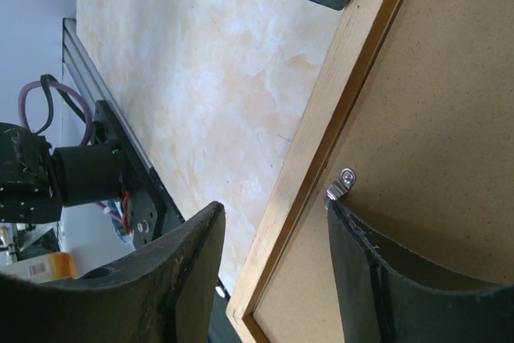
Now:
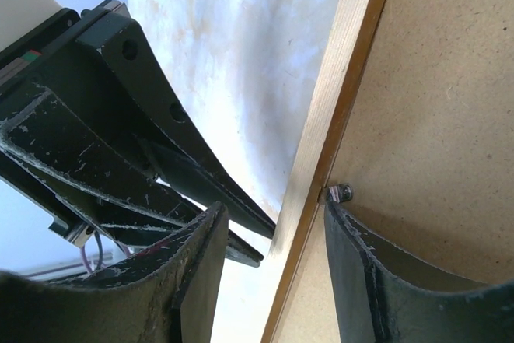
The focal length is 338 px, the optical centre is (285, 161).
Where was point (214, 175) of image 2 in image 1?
moved
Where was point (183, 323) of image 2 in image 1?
on the gripper
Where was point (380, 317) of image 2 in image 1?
on the gripper
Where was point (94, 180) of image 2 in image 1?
moved
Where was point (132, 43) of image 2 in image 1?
moved
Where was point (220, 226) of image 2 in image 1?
on the gripper
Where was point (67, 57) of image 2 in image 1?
moved
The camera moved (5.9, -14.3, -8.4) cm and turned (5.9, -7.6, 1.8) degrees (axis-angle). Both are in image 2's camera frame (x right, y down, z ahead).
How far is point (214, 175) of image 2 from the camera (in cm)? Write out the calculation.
Same point in image 1: it moved, so can't triangulate
Depth by eye ≈ 15.8 cm
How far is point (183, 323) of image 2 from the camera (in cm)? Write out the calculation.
Same point in image 1: it moves with the camera, so can't triangulate
Depth by eye ≈ 8.0 cm
